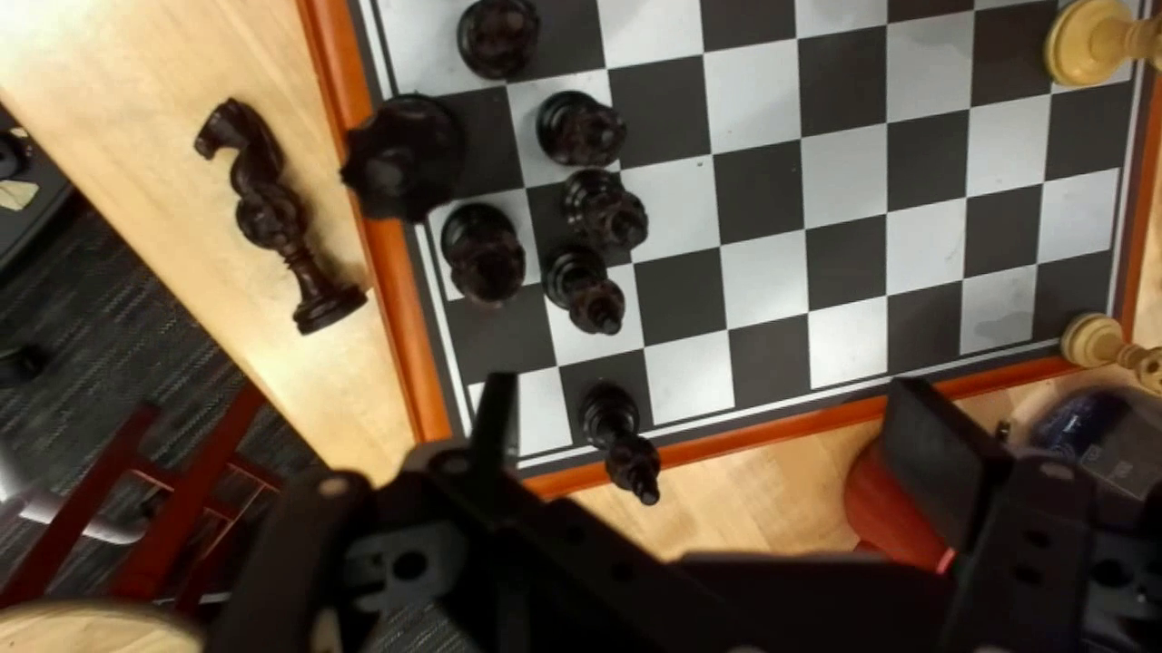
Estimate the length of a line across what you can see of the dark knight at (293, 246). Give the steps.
Physical size: about 8.8 cm
Endpoints: (214, 110), (337, 320)
Size in pixels = sqrt((337 - 214)^2 + (320 - 110)^2) = 243 px
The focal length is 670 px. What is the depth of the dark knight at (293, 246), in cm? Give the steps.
Distance = focal length * physical size / size in pixels = 670 * 8.8 / 243 = 24.3 cm
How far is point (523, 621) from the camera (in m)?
0.097
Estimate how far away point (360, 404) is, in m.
0.306
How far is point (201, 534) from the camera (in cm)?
134.1
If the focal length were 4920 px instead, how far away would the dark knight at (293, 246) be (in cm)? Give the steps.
Distance = focal length * physical size / size in pixels = 4920 * 8.8 / 243 = 178.2 cm
